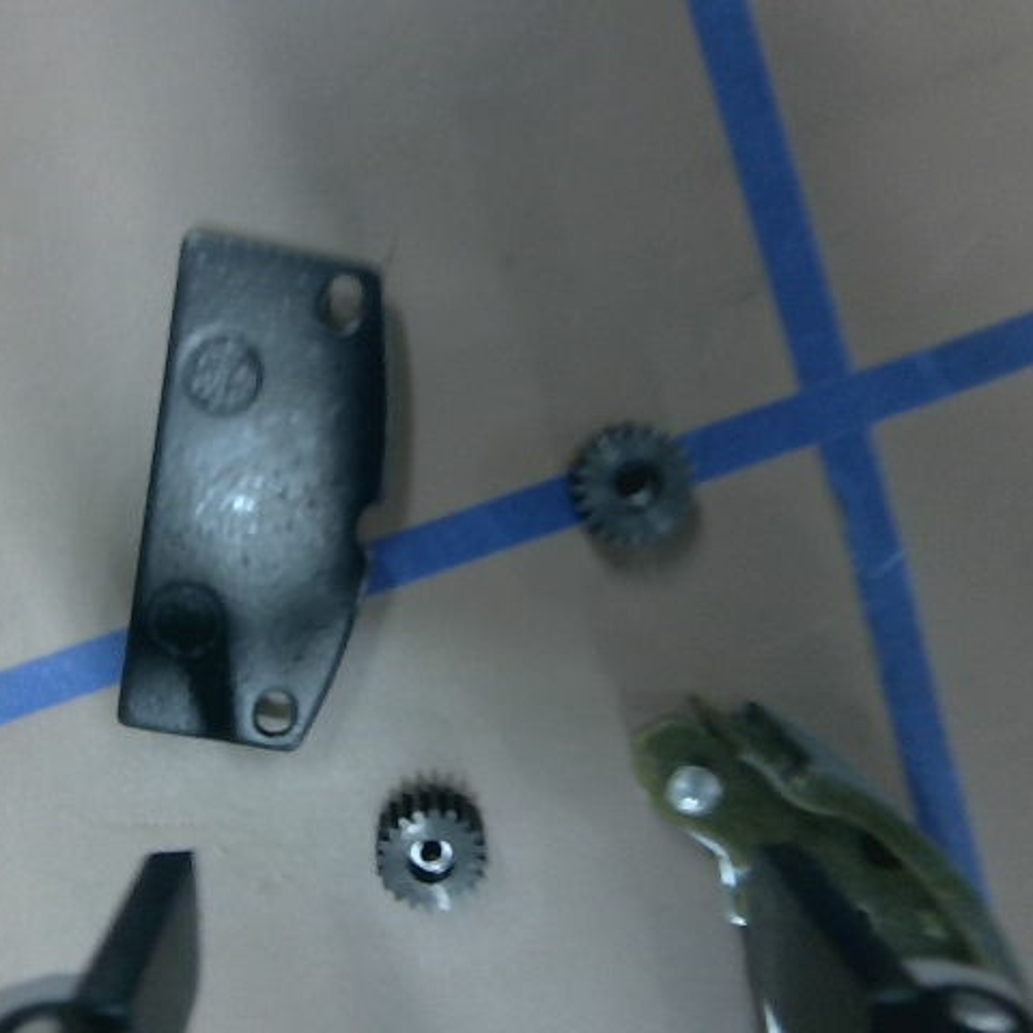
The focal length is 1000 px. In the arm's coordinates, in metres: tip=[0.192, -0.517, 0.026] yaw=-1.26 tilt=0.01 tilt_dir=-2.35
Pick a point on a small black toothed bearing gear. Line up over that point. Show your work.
Small black toothed bearing gear: pixel (631, 474)
Spot straight below the gripper: (455, 796)
Error right in the image ≈ 0.033 m
Error up in the image ≈ 0.062 m
Image right, in the arm's axes = (cos(yaw), sin(yaw)) = (cos(-1.26), sin(-1.26)) = (0.306, -0.952)
Image up, in the arm's axes = (-sin(yaw), cos(yaw)) = (0.952, 0.306)
Move = error right × image right + error up × image up = 0.033 × (0.306, -0.952) + 0.062 × (0.952, 0.306) = (0.069, -0.012) m
Goal = tip + move = (0.192, -0.517) + (0.069, -0.012) = (0.261, -0.529) m
Length of the move = √(0.069² + (-0.012)²) = 0.070 m
Lined up already (within 0.02 m)? 0.070 ≥ 0.02, so no
